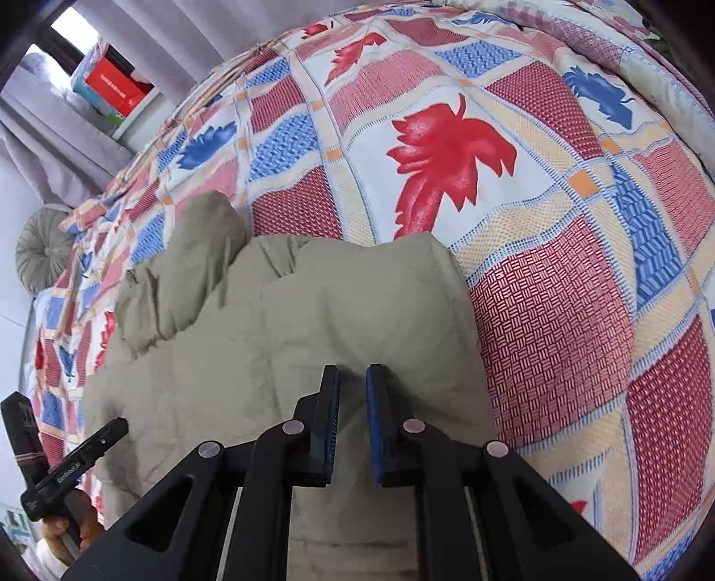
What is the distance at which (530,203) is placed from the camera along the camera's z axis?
0.13 metres

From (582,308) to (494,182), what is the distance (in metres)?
0.10

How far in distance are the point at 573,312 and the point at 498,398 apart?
5.9 cm

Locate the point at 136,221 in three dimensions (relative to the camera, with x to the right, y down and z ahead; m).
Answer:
(-0.401, -0.158, 0.383)

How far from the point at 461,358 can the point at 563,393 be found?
0.06 meters

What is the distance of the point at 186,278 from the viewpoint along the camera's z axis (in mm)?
201

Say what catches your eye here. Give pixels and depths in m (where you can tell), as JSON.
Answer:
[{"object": "jacket", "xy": [250, 340], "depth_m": 0.156}, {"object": "red box", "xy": [114, 85]}, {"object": "quilt", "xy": [536, 224], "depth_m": 0.128}, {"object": "round grey cushion", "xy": [40, 250]}]

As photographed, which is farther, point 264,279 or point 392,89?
point 392,89

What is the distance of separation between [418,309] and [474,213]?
77mm

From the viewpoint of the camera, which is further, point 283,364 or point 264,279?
point 264,279

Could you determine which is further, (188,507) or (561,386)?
(561,386)

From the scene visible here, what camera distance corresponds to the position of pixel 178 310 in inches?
8.26

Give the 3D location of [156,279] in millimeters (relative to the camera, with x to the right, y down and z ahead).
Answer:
(-201, -28, 233)

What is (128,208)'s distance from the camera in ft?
1.48

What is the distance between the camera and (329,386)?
0.342 feet

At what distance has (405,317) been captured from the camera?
0.420 feet

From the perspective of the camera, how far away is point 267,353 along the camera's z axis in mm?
148

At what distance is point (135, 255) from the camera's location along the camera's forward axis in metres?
0.37
